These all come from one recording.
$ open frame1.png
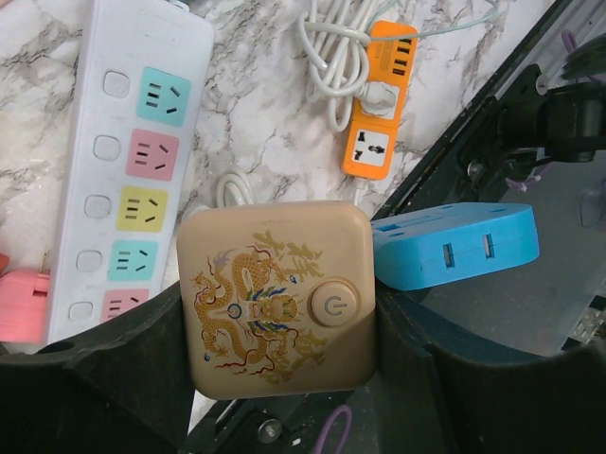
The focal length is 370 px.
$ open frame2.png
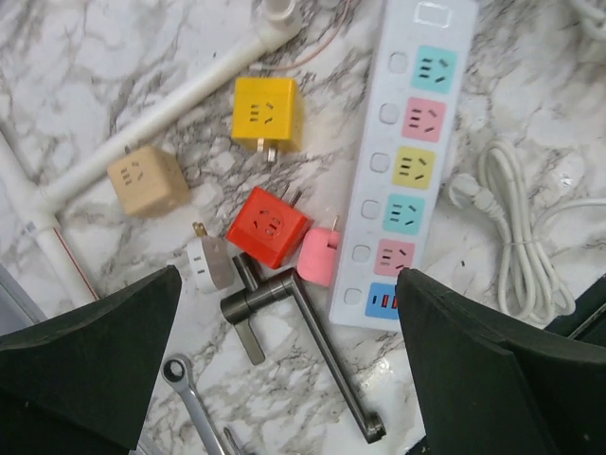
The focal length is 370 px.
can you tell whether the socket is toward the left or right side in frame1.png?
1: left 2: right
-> 1
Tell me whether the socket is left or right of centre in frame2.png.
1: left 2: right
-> 2
